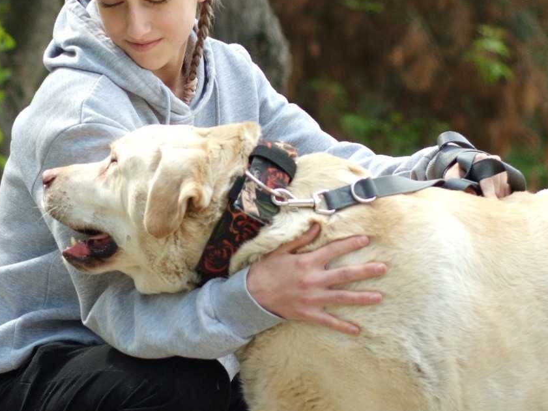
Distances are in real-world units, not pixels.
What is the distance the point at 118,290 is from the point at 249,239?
1.29ft

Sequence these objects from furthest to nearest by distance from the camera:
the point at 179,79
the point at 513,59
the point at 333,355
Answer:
the point at 513,59, the point at 179,79, the point at 333,355

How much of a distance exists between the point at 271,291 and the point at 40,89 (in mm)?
965

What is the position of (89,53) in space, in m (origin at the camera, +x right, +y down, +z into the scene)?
(-0.49, -0.40, 3.56)

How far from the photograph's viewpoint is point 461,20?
1154 centimetres

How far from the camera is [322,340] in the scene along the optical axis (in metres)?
3.13

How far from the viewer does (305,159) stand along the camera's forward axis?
3352mm

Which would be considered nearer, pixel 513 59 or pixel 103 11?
pixel 103 11

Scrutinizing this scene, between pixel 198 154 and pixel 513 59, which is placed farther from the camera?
pixel 513 59

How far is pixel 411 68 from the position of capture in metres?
11.5

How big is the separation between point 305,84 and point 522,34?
194 centimetres

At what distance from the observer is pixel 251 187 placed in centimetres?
316

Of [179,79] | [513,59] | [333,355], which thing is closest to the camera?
[333,355]

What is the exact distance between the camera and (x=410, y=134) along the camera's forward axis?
12.2 m

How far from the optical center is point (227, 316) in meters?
3.13

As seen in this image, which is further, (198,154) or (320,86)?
(320,86)

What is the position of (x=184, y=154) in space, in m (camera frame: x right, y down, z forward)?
(-0.21, -0.12, 3.11)

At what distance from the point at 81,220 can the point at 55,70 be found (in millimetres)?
565

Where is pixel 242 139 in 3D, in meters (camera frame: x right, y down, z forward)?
(-0.07, -0.16, 3.21)

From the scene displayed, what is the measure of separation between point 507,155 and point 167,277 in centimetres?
951

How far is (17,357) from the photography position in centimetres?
351

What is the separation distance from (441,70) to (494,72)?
0.66 meters

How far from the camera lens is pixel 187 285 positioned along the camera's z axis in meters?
3.24
